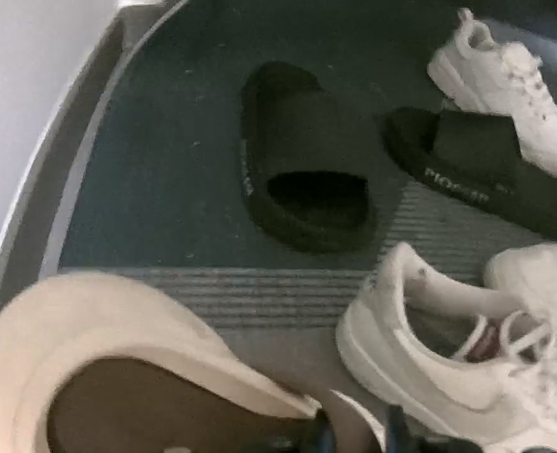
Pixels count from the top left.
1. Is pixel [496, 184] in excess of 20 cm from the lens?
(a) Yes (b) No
(a) Yes
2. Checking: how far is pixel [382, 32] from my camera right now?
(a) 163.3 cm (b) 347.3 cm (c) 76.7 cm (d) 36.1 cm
(c) 76.7 cm
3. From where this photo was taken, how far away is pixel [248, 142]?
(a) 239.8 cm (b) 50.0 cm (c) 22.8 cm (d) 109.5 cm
(b) 50.0 cm
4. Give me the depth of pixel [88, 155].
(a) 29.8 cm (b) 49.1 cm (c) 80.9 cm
(b) 49.1 cm
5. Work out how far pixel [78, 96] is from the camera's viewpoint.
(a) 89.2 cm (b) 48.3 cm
(b) 48.3 cm
